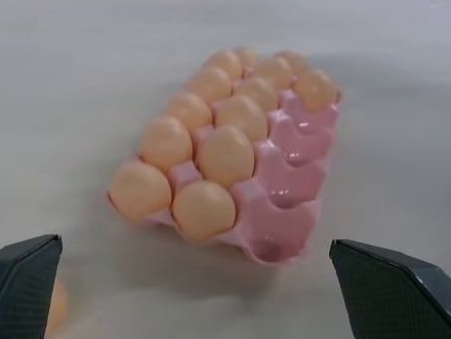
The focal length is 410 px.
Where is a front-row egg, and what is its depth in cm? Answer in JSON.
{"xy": [166, 146], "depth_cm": 27.5}
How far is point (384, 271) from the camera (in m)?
0.080
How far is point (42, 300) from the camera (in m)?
0.089
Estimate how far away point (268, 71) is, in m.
0.363
